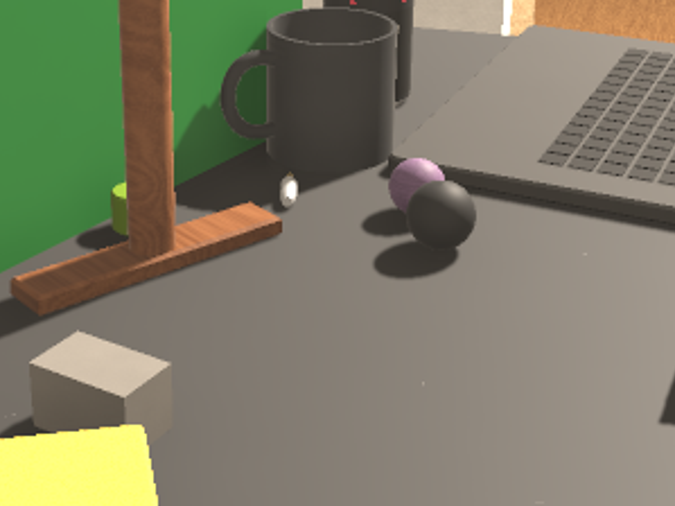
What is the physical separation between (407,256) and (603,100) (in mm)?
278

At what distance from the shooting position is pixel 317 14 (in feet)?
3.03

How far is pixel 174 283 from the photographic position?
0.75m

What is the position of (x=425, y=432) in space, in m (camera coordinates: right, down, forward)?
(0.039, 0.080, 0.623)

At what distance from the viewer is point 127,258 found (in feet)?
2.45

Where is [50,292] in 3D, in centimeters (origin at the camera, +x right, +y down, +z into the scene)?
(-14.8, 2.0, 71.0)

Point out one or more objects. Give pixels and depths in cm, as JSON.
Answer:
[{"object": "block", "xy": [100, 387], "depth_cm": 59.0}, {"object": "mug", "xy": [323, 89], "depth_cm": 86.3}, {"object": "laptop", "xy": [630, 120], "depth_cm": 95.1}]

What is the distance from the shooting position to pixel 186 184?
2.848 ft

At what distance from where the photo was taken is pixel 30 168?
2.463 feet

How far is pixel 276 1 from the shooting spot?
90.4 cm

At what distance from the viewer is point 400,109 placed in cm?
99.8

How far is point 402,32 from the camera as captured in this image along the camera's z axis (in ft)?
3.20
